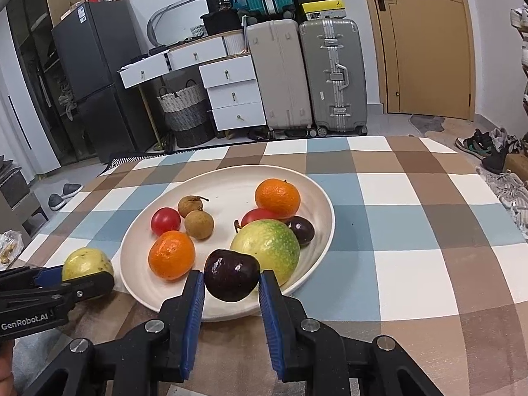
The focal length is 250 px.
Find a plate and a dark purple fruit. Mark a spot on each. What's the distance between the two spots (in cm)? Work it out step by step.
Plate: pixel (230, 187), depth ≈ 30.0 cm
Dark purple fruit: pixel (301, 226), depth ≈ 19.5 cm
Difference in the image plane ≈ 7.1 cm
Depth difference = 30.0 − 19.5 = 10.5 cm
Straight-line distance = √(difference in the image plane² + depth difference²) = √(7.1² + 10.5²) = 12.7 cm
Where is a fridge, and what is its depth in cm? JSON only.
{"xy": [95, 38], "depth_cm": 135.2}
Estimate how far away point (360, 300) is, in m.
0.16
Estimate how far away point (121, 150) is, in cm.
199.5
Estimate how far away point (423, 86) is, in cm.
135.0
